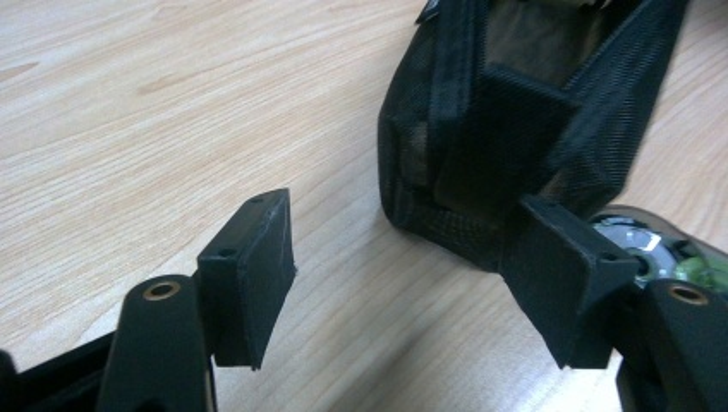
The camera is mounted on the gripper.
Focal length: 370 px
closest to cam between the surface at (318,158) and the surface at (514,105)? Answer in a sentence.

In the depth comparison of the surface at (318,158) and the surface at (514,105), the closer one is the surface at (514,105).

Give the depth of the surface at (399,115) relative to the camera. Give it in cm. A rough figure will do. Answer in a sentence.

Measured from the camera, the surface at (399,115) is 11 centimeters away.

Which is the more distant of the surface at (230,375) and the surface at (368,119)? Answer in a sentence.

Between the surface at (230,375) and the surface at (368,119), the more distant from the lens is the surface at (368,119).

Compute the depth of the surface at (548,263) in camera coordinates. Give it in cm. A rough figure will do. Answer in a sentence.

In this image, the depth of the surface at (548,263) is roughly 8 centimeters.

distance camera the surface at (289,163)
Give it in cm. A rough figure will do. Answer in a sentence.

Relative to the camera, the surface at (289,163) sits at a depth of 16 centimeters.

